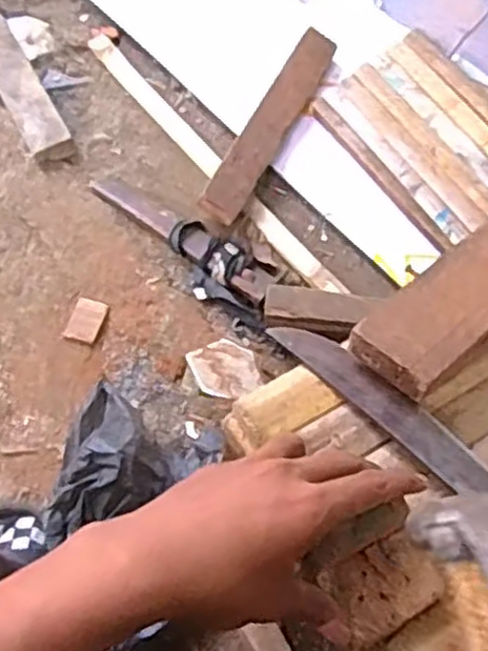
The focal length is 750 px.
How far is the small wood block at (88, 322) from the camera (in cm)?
95.3
